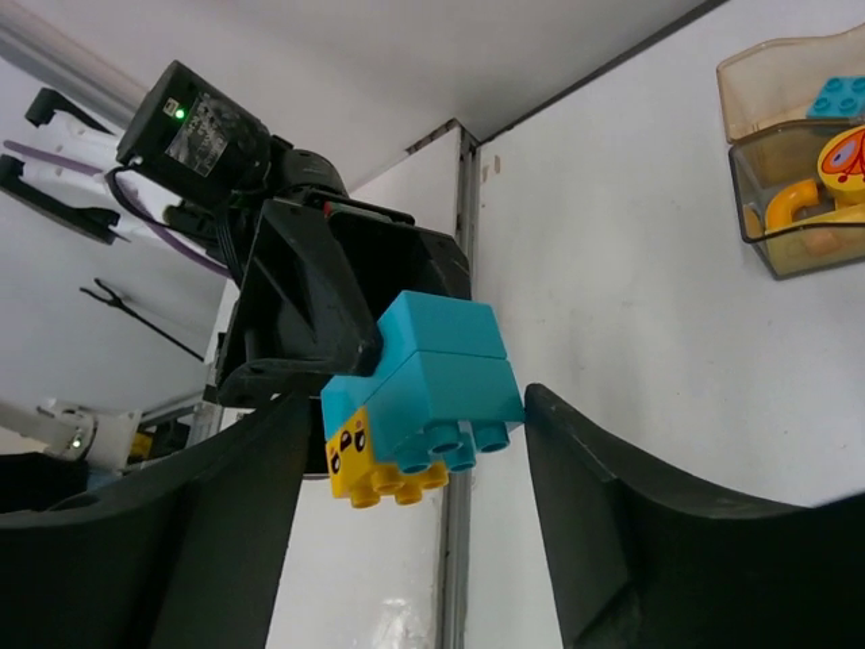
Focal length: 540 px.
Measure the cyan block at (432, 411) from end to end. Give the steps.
Physical size: about 4.3 cm
Opposite edges: (370, 415), (522, 406)
Apparent size = sqrt((522 - 370)^2 + (415 - 406)^2) = 152 px
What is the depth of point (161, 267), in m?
1.242
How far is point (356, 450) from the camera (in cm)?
16.0
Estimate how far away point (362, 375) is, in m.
0.155
